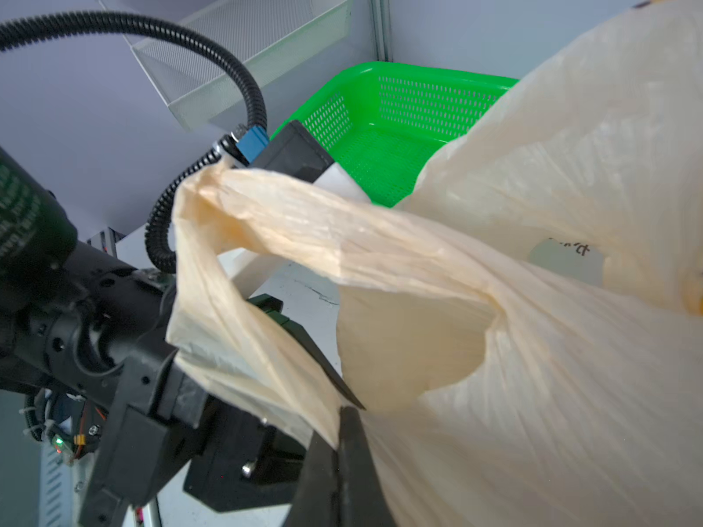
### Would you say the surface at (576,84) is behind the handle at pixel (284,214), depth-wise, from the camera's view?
Yes.

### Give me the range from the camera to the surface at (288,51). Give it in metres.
0.447 metres.

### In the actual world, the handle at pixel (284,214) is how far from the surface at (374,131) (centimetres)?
51.1 centimetres.

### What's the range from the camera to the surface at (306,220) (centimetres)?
9.9 centimetres.

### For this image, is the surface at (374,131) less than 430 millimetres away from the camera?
No.

